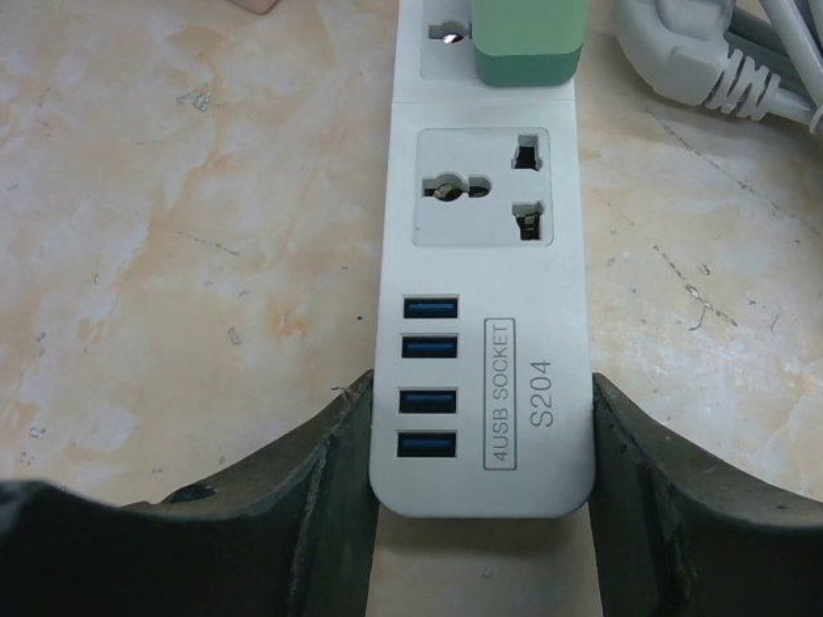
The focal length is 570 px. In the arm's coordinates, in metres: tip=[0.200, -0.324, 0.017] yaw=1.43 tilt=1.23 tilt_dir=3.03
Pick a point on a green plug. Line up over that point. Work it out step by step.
Green plug: pixel (527, 32)
Where the gripper would land: (485, 387)
Error right in the image ≈ 0.013 m
Error up in the image ≈ 0.077 m
Image right, in the arm's axes = (cos(yaw), sin(yaw)) = (cos(1.43), sin(1.43)) = (0.140, 0.990)
Image up, in the arm's axes = (-sin(yaw), cos(yaw)) = (-0.990, 0.140)
Move = error right × image right + error up × image up = 0.013 × (0.140, 0.990) + 0.077 × (-0.990, 0.140) = (-0.074, 0.024) m
Target = tip + move = (0.200, -0.324) + (-0.074, 0.024) = (0.126, -0.300) m
Distance to move = √((-0.074)² + 0.024²) = 0.078 m
Lined up already (within 0.02 m)? 0.078 ≥ 0.02, so no
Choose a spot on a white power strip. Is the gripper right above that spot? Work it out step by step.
White power strip: pixel (481, 406)
Where the gripper would land: (485, 387)
Error right in the image ≈ 0.001 m
Error up in the image ≈ -0.010 m
Image right, in the arm's axes = (cos(yaw), sin(yaw)) = (cos(1.43), sin(1.43)) = (0.140, 0.990)
Image up, in the arm's axes = (-sin(yaw), cos(yaw)) = (-0.990, 0.140)
Move = error right × image right + error up × image up = 0.001 × (0.140, 0.990) + (-0.010) × (-0.990, 0.140) = (0.010, 0.000) m
Target = tip + move = (0.200, -0.324) + (0.010, 0.000) = (0.210, -0.324) m
Distance to move = √(0.010² + 0.000²) = 0.010 m
Lined up (within 0.02 m)? 0.010 < 0.02, so yes
